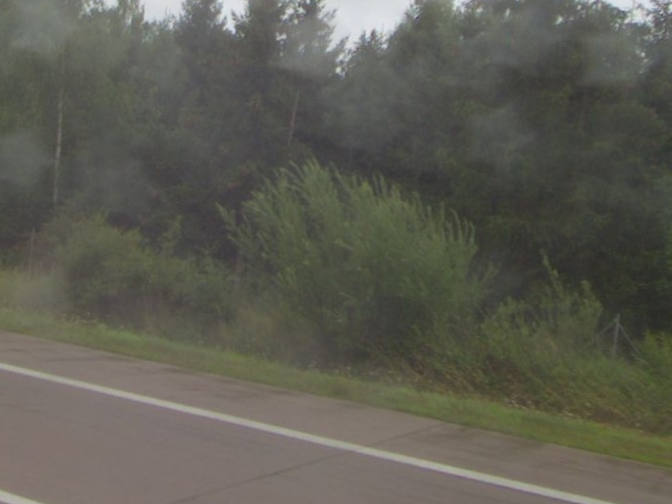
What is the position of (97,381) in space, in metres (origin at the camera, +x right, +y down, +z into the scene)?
(-2.46, 1.28, 10.12)

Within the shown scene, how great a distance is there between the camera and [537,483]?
28.2 feet

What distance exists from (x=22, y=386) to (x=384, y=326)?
35.2 ft

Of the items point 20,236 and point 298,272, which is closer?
point 298,272

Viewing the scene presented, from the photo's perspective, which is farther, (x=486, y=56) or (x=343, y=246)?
(x=486, y=56)

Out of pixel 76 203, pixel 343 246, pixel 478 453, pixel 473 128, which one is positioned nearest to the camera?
pixel 478 453

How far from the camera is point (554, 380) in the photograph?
724 inches

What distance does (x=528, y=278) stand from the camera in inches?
965

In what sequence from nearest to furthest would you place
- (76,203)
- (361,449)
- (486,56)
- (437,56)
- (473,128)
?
(361,449), (473,128), (486,56), (76,203), (437,56)

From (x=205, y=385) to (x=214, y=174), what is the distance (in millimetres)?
17488

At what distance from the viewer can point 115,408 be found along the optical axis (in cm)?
891

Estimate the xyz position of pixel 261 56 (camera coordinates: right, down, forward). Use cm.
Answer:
(-218, -534, 2850)

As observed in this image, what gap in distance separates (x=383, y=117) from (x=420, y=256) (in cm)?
2589

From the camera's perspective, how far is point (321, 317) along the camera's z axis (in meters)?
19.3

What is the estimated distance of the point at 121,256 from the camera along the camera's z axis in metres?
22.8

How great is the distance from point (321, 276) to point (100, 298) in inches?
209

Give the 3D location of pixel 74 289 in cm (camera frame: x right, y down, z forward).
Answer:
(-586, 81, 2196)

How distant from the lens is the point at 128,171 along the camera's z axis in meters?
35.1

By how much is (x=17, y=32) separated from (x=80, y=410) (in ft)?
97.2

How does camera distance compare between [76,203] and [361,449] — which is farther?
[76,203]

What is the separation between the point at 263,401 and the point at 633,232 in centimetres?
1660

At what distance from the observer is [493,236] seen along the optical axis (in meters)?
25.2

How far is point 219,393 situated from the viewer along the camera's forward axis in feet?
35.3
